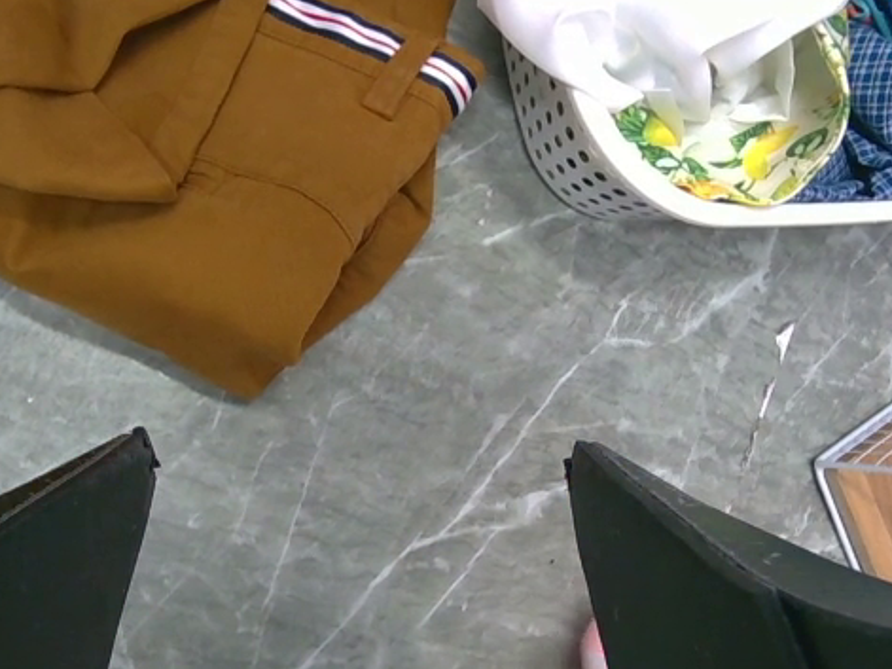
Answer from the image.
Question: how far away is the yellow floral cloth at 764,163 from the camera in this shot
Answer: 32.1 cm from the camera.

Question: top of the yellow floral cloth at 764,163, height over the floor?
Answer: It reaches 12.3 cm.

